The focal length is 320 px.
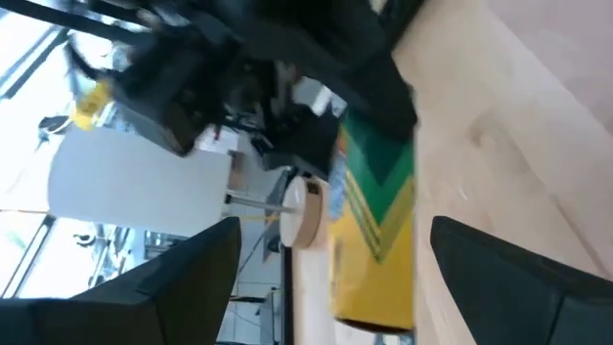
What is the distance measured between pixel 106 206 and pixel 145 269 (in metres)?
0.499

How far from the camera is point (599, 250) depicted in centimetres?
17.6

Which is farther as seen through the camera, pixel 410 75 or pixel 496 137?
pixel 410 75

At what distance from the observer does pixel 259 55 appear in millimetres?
139

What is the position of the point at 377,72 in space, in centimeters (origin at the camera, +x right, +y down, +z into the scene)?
(3.0, -4.2, 13.5)

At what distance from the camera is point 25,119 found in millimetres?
2292

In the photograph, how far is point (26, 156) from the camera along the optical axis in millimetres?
2294

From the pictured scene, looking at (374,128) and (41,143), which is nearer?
(374,128)

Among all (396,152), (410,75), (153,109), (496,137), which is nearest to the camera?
(396,152)

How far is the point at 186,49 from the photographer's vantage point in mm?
166

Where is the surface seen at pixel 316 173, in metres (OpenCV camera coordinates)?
(0.007, 0.001, 0.210)

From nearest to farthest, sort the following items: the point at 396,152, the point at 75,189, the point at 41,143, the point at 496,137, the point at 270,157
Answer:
1. the point at 396,152
2. the point at 270,157
3. the point at 496,137
4. the point at 75,189
5. the point at 41,143

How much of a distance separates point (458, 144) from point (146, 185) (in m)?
0.443

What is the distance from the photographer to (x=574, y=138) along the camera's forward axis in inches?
7.98

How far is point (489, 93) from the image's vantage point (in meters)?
0.277

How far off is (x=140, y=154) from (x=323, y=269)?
350 millimetres

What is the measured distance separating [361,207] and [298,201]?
1.623 ft

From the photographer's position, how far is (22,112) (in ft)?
7.511

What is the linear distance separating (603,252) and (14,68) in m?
3.172

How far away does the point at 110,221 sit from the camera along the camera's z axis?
19.61 inches

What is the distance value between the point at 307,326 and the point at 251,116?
43.9cm

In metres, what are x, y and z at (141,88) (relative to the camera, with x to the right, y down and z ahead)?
(-0.080, -0.041, 0.153)

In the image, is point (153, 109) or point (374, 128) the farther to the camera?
point (153, 109)
